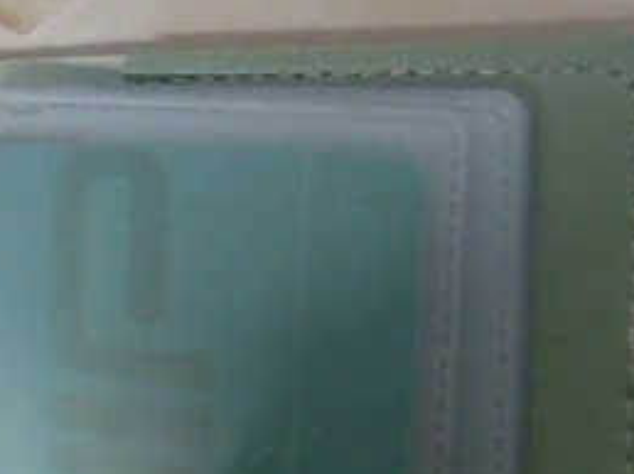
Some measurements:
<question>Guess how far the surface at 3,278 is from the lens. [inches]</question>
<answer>4.3 inches</answer>
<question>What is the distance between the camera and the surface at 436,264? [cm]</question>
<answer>9.6 centimetres</answer>
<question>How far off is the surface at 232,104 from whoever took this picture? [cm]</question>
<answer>10.2 centimetres</answer>
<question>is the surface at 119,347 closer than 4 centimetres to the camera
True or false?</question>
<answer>False</answer>
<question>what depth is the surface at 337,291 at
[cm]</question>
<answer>9.7 centimetres</answer>
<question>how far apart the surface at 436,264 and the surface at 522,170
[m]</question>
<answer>0.012 metres</answer>
